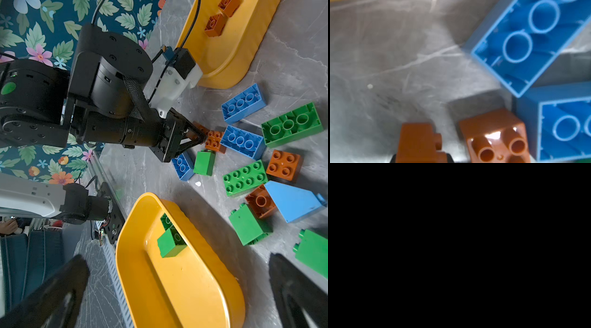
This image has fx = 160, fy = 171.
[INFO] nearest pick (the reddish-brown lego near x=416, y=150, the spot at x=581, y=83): The reddish-brown lego near x=416, y=150
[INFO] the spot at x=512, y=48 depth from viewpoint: 84 mm
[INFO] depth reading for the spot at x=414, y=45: 87 mm
